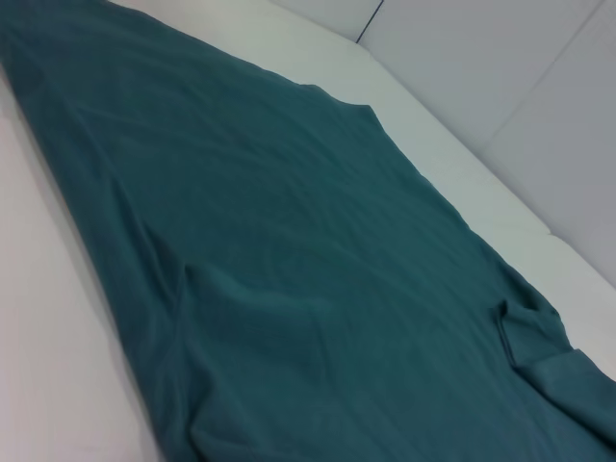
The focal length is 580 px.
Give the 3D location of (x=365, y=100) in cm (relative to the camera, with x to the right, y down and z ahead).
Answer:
(10.1, -21.3, 92.8)

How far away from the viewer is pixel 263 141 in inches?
22.43

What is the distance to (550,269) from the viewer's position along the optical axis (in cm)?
77.1

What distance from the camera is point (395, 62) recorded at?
1.217 m

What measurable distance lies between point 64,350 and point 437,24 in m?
1.065

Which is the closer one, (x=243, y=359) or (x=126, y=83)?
(x=243, y=359)

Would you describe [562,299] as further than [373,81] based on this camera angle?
No

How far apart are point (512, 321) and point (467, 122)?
0.624 m

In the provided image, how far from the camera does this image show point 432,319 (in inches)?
18.71

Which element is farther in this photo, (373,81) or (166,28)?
(373,81)

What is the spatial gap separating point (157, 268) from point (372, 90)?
746 millimetres

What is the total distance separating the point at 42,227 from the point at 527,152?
877mm

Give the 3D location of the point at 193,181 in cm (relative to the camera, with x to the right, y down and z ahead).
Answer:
(-8.0, -4.0, 43.9)

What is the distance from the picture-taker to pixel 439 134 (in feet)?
3.409

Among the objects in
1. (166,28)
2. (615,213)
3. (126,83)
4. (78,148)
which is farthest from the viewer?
(615,213)

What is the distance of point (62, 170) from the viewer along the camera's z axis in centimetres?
36.1

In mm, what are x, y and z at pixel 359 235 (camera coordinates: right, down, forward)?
(52, 0, 525)

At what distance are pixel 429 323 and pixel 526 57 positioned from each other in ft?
2.392

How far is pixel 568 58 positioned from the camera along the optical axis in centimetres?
96.9

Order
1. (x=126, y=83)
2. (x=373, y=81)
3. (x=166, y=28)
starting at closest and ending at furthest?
(x=126, y=83) < (x=166, y=28) < (x=373, y=81)

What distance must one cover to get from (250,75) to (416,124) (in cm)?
39.3

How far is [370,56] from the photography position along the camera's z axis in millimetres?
1232

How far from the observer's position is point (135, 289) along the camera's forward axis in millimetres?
317
